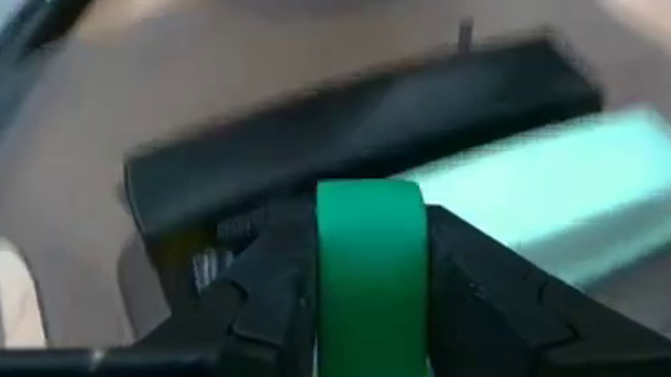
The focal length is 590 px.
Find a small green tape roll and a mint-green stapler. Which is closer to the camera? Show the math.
Small green tape roll: at (369, 295), depth ≈ 8.9 cm
Mint-green stapler: at (577, 195), depth ≈ 14.7 cm
Compare the depths: 8.9 < 14.7
Closer to the camera: small green tape roll
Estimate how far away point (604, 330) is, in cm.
6.2
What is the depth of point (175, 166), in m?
0.159
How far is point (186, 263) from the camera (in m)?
0.158
